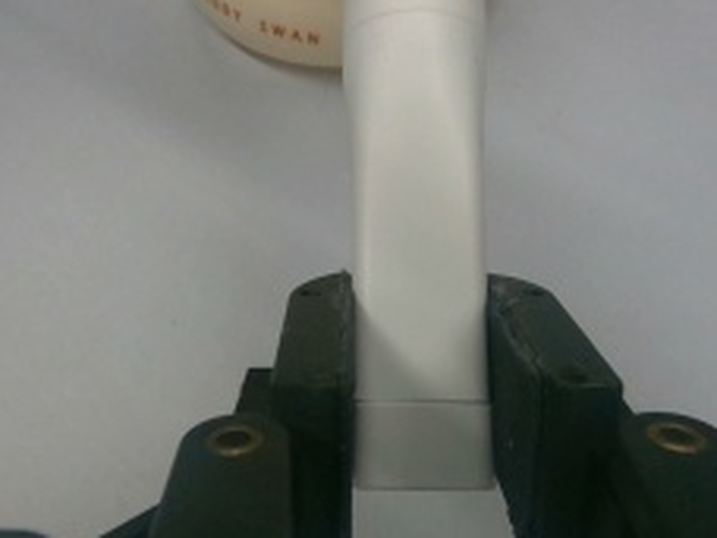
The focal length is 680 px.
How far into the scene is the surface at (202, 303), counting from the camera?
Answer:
The surface at (202, 303) lies at roughly 17.2cm from the camera.
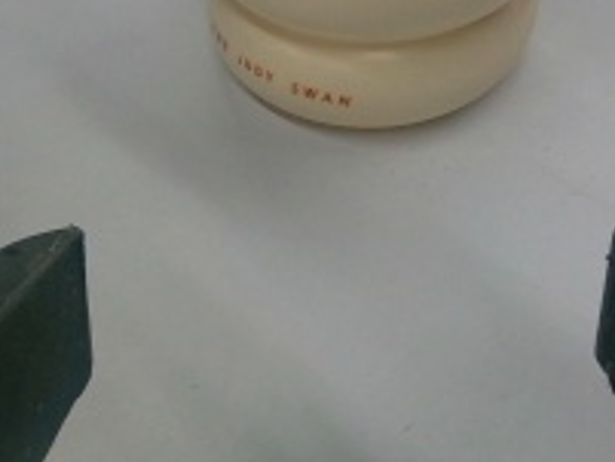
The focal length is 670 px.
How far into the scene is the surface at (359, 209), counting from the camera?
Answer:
The surface at (359, 209) lies at roughly 18.5cm from the camera.
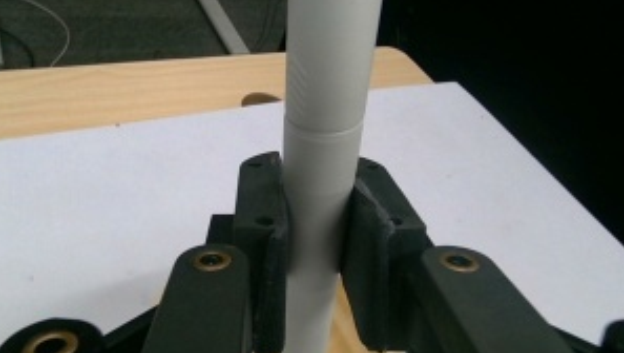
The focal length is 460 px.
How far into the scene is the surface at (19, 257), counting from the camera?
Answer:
The surface at (19, 257) lies at roughly 24.2cm from the camera.
